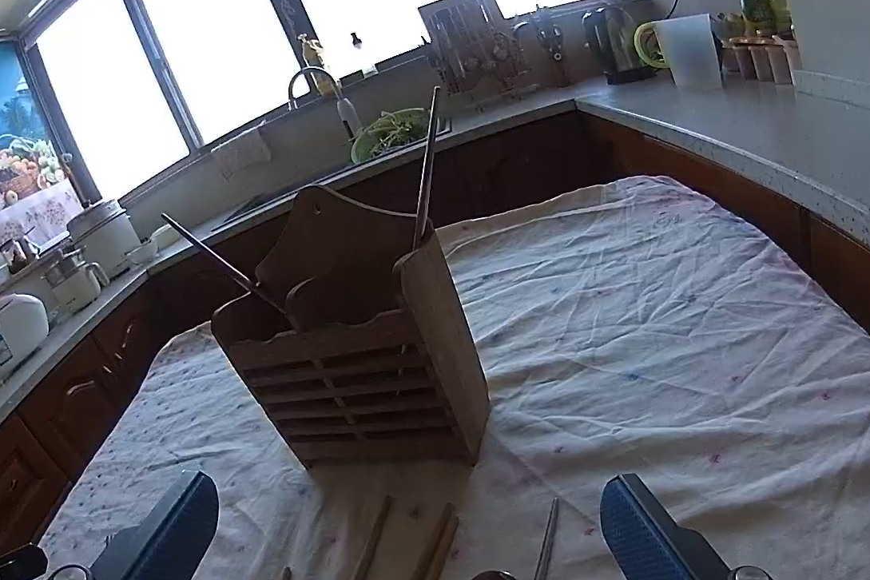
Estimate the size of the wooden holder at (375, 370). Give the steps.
Actual size: about 18.7 cm
Edges: (295, 199), (385, 459)
Size in pixels = sqrt((385 - 295)^2 + (459 - 199)^2) = 275 px
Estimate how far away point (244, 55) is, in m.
1.794
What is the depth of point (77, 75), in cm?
180.1
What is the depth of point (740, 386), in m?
0.257
